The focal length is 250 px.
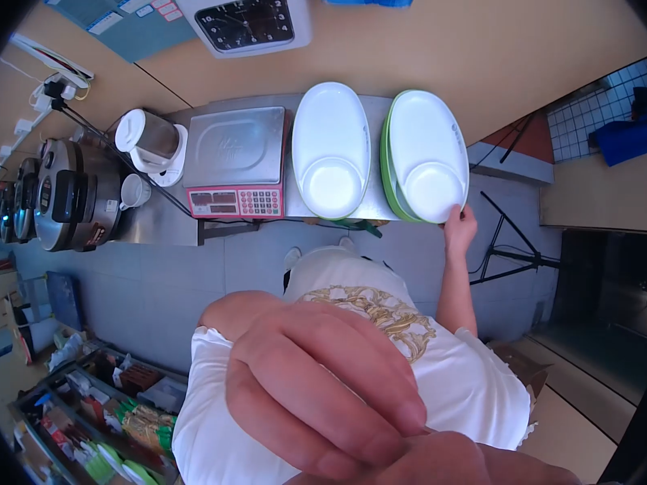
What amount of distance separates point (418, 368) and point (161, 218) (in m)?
1.13

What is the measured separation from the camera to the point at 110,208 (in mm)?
654

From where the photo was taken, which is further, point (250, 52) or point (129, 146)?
point (129, 146)

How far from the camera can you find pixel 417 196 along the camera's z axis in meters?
0.56

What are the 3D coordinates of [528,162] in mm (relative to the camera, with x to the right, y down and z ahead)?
(1470, -583, 1263)

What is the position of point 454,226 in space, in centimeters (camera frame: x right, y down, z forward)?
(29.0, -3.5, 49.7)

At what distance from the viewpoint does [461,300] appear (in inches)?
17.79

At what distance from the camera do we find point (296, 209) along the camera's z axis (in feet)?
2.43

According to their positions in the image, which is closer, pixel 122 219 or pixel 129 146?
pixel 129 146

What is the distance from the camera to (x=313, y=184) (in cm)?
60.5

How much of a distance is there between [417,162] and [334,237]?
38.23 inches

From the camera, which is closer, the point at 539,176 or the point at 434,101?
the point at 434,101

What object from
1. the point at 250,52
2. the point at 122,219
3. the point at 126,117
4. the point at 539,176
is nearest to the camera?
the point at 250,52

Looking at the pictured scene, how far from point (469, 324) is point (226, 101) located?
3.181 ft

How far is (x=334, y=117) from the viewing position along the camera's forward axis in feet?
1.92

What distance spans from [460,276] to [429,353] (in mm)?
292

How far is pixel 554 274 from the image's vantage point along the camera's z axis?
150.2 cm

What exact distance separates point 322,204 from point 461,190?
1.149ft

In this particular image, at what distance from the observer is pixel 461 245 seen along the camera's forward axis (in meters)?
0.47

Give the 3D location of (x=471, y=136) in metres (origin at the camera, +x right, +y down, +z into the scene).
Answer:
(0.633, -0.458, 0.861)

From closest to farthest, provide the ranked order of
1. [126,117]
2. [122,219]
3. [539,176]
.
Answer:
[126,117] < [122,219] < [539,176]

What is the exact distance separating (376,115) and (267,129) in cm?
34.9

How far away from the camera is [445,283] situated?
0.49m
